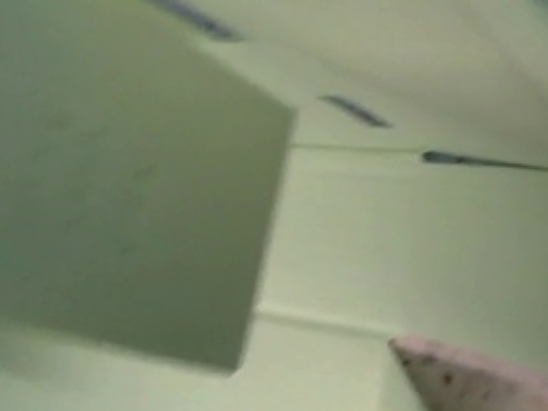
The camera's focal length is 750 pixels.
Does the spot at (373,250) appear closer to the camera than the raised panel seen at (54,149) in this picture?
no
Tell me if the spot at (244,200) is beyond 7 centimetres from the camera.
yes
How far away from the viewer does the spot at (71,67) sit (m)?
0.080 metres
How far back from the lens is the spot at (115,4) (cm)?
8.4 centimetres
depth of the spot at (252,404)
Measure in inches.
6.8 inches
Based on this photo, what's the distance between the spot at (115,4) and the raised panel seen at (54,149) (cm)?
1.7 centimetres
